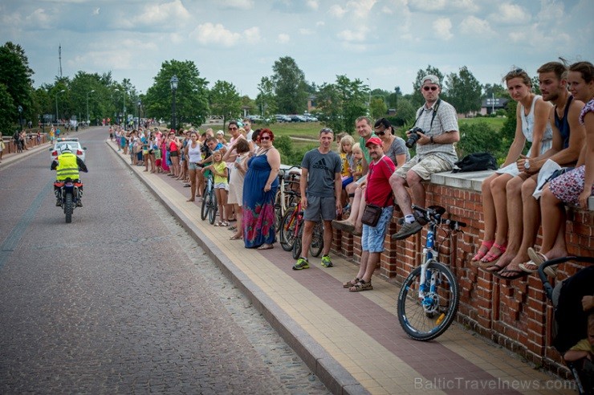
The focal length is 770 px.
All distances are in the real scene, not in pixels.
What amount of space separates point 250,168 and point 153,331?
5.64m

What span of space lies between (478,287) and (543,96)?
2102mm

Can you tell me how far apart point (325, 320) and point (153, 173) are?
28580 mm

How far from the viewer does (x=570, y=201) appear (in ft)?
19.2

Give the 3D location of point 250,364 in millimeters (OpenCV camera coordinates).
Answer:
(-429, 1549, 7141)

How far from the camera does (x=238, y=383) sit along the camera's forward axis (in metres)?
6.54

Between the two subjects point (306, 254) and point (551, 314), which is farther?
point (306, 254)

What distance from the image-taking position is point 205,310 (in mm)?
9383

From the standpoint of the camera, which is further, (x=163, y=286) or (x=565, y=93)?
(x=163, y=286)

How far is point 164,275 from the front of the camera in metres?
11.7

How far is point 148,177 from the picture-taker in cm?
3272

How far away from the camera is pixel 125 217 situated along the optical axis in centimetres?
1947

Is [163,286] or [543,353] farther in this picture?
[163,286]

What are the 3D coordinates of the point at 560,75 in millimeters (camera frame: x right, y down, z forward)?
(2182, -1013, 6355)

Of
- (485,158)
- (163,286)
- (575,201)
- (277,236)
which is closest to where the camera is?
(575,201)

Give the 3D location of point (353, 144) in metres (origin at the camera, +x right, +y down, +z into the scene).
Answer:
(0.96, -0.89, 13.07)

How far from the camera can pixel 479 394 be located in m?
5.77

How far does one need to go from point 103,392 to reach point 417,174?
13.9 ft

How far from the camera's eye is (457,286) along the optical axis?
721cm

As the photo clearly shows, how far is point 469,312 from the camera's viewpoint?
785cm

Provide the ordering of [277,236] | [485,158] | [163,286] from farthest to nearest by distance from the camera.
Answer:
[277,236] → [163,286] → [485,158]

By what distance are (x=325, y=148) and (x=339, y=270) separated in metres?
1.83

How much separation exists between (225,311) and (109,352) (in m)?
2.13
